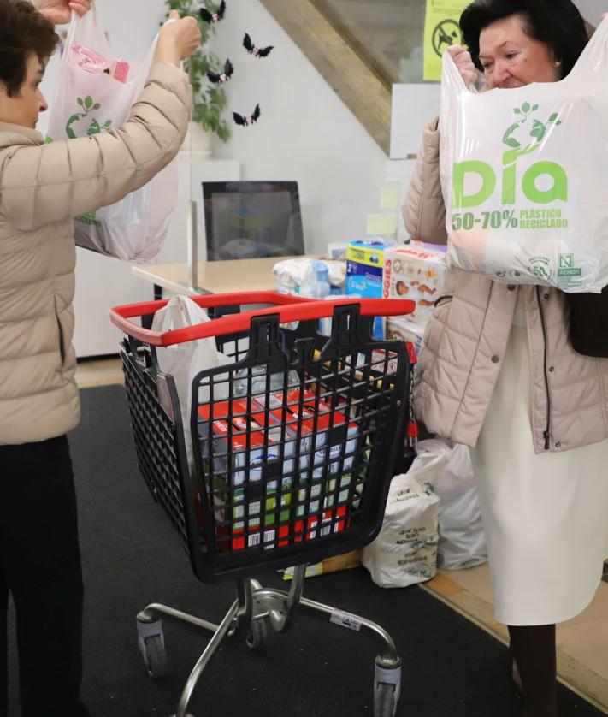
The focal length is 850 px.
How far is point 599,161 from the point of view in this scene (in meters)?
1.28

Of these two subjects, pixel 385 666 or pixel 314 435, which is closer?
pixel 314 435

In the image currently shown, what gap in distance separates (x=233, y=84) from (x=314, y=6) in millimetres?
468

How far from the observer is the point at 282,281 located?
111 inches

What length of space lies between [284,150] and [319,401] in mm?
2170

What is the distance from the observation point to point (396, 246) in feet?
8.52

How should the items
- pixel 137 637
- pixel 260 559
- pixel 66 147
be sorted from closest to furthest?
pixel 66 147
pixel 260 559
pixel 137 637

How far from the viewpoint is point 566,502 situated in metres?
1.61

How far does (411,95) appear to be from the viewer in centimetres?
296

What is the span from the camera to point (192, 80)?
139 inches

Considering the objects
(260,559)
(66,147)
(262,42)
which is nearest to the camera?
(66,147)

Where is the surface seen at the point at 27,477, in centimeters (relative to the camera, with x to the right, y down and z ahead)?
(-47, 20, 144)

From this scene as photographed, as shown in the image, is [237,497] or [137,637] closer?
[237,497]

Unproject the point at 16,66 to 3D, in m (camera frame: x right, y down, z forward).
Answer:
(-0.44, -0.45, 1.30)

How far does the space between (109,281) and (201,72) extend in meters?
1.60

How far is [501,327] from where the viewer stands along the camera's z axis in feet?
5.05

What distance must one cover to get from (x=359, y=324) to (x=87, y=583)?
140 centimetres

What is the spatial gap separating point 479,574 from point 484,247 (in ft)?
4.69

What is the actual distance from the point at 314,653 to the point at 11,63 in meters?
1.51

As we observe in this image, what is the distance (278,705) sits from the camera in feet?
6.26

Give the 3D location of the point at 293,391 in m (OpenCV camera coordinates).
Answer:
(-0.02, 0.06, 1.59)

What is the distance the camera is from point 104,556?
2594 mm

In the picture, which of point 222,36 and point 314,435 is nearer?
point 314,435
